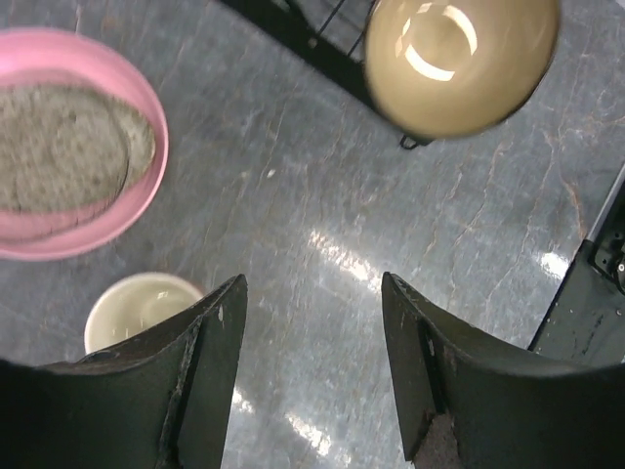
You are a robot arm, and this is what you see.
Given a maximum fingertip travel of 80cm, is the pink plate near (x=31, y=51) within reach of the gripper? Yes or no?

Yes.

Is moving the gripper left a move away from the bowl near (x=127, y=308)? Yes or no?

No.

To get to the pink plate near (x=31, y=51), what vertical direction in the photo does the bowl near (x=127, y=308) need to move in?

up

